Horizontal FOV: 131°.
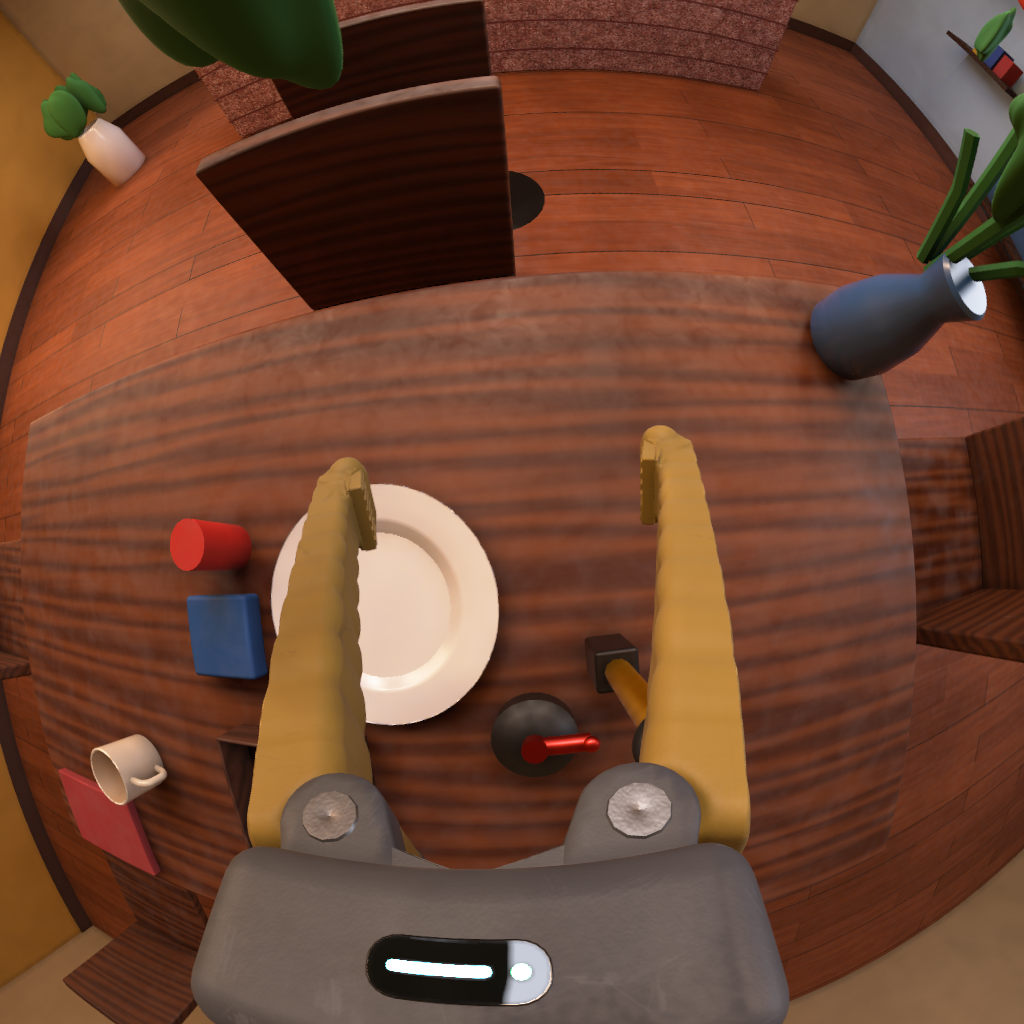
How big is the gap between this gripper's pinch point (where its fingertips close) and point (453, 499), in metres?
0.244

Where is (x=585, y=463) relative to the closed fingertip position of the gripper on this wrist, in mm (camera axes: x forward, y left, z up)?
(234, -82, 32)

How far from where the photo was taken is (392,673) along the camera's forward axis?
1.471 feet

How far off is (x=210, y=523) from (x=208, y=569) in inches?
2.00

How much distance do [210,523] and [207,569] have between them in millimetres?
51

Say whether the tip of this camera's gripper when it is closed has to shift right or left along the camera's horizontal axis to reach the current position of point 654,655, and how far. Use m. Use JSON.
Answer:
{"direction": "right", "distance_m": 0.036}

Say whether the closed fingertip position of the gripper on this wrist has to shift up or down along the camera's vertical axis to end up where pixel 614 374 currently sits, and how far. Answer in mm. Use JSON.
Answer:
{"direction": "up", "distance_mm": 135}

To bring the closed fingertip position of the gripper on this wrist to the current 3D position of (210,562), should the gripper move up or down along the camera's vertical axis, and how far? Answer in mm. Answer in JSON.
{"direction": "down", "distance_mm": 73}

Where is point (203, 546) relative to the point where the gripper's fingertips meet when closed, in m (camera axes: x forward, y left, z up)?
(0.153, 0.315, -0.055)

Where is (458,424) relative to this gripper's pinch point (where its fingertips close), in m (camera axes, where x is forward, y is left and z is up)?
(0.245, 0.054, 0.076)

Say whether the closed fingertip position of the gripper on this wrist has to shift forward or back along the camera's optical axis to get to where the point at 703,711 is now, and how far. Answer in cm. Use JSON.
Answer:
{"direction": "back", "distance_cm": 16.4}

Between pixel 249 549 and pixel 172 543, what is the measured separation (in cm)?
10.0

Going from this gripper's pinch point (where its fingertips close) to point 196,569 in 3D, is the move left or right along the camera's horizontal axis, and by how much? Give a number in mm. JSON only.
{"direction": "left", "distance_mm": 331}

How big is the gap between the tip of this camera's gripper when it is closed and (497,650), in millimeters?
273

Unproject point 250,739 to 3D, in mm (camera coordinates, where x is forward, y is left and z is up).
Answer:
(403, 298, -259)

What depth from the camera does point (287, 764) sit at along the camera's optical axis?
6.5 cm

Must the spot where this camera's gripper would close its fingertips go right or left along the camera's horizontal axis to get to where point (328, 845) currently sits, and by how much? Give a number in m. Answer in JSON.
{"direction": "left", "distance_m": 0.022}

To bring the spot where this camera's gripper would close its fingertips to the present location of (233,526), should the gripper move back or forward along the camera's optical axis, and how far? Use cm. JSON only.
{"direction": "forward", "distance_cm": 22.6}

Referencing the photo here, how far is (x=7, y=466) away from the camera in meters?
1.419

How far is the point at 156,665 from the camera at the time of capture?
46.7 cm
